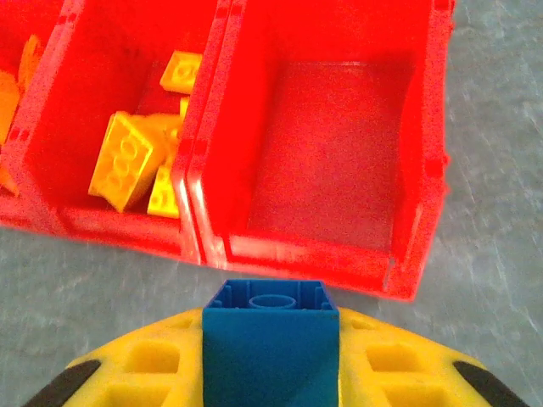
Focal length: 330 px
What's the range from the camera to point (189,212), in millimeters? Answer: About 181 millimeters.
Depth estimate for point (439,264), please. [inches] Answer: Approximately 8.0 inches.
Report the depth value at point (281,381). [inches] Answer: Roughly 3.0 inches from the viewpoint.
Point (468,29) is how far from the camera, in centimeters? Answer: Roughly 24.4 centimeters.
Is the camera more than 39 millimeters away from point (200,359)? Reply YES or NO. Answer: YES
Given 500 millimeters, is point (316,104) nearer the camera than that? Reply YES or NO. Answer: YES
